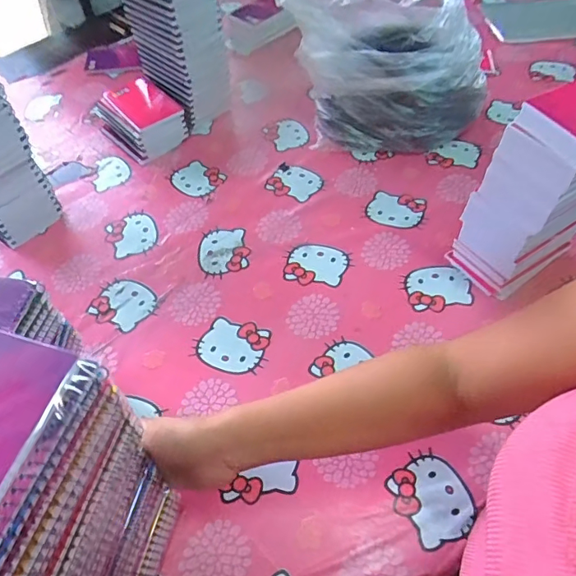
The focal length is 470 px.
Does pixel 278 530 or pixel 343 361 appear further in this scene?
pixel 343 361

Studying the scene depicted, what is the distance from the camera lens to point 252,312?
602 millimetres

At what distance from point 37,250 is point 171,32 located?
0.38 meters

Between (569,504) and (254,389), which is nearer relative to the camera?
(569,504)

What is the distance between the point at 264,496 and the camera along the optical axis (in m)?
0.47

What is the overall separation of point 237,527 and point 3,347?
0.998ft

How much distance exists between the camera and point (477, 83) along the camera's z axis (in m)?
0.75

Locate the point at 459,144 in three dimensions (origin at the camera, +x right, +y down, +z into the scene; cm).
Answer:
(27.2, -22.8, 78.4)

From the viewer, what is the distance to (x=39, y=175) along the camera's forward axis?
64.3cm

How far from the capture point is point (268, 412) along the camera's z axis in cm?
38.0

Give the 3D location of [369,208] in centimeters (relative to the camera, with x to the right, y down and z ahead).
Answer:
(11.9, -11.7, 71.7)

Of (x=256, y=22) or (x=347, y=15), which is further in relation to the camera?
(x=256, y=22)

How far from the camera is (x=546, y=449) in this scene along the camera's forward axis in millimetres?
255

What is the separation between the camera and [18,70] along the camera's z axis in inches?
38.17

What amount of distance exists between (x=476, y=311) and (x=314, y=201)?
0.28 meters

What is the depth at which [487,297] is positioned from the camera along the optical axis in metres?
0.61

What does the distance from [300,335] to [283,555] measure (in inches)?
9.60

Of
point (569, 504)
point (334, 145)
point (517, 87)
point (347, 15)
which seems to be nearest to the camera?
point (569, 504)

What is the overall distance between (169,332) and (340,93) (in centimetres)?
45.3

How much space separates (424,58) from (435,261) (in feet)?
0.96

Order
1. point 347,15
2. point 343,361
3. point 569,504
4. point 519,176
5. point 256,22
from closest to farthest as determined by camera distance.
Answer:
point 569,504, point 519,176, point 343,361, point 347,15, point 256,22

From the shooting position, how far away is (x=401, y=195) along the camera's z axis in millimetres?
727

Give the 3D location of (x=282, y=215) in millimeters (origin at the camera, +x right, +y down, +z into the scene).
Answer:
(-9, -105, 700)
